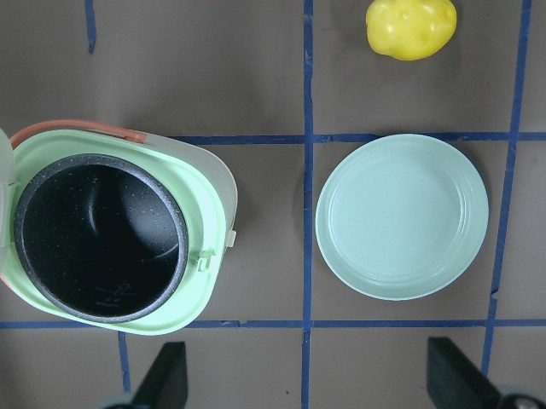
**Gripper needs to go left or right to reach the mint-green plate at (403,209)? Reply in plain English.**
I'd say right.

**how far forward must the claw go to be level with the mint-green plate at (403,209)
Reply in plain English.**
Approx. 32.0 cm.

